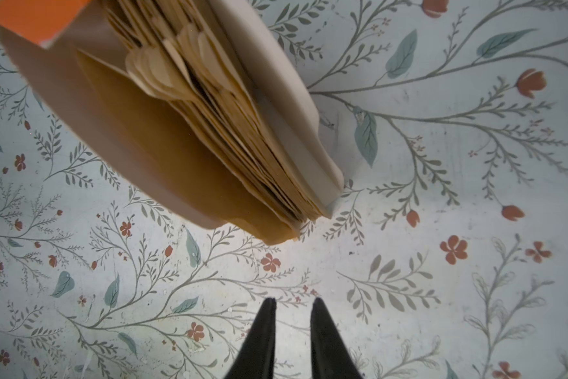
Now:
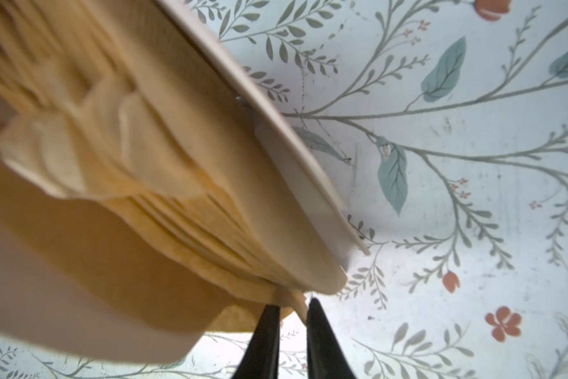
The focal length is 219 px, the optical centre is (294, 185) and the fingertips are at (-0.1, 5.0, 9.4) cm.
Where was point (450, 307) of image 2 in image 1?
[412, 239]
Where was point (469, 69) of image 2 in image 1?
[420, 53]
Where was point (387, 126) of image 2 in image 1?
[361, 98]
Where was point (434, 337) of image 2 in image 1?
[402, 265]
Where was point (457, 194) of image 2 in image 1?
[414, 148]
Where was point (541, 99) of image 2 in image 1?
[472, 74]
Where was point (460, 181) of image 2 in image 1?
[416, 138]
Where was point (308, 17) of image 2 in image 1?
[299, 16]
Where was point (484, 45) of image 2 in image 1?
[430, 35]
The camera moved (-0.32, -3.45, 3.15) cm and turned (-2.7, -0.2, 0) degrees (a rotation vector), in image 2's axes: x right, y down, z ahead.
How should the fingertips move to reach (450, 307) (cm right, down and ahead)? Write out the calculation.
Same point in image 1: (412, 239)
Lens distortion: small
Corrected for the turn = (412, 239) rotated by (2.7, 0.2, 0) degrees = (412, 228)
Disparity in y = 228 - 307 = -79 px
Pixels from centre = 228 - 185 = 43 px
Depth = (focal length × move down - pixels from centre × move ahead) / disparity = (219 × (-3.45) - 43 × 3.15) / (-79) = (-755.55 - 135.45) / (-79) = -891 / (-79) = 11.3 cm
Right of the camera ≈ 8.1 cm
Down from the camera ≈ 5.9 cm
From the fingertips = (right, down, depth) - fingertips = (8.1, 5.9, 11.3) - (-0.1, 5.0, 9.4) = (8.2, 0.9, 1.9) cm
Is that point where the fingertips would close? no
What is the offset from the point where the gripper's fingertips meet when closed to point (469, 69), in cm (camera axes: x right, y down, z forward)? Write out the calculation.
Same point in image 1: (420, 53)
Lens distortion: small
Corrected for the turn = (420, 53) rotated by (2.7, 0.2, 0) degrees = (425, 38)
Disparity in x = 425 - 469 = -44 px
Pixels from centre = 425 - 294 = 131 px
Depth = (focal length × move right - pixels from centre × move ahead) / disparity = (219 × (-0.32) - 131 × 3.15) / (-44) = (-70.08 - 412.65) / (-44) = -482.73 / (-44) = 11.0 cm
Right of the camera ≈ 8.9 cm
Down from the camera ≈ -5.5 cm
From the fingertips = (right, down, depth) - fingertips = (8.9, -5.5, 11.0) - (-0.1, 5.0, 9.4) = (9.0, -10.5, 1.6) cm
Is that point where the fingertips would close? no
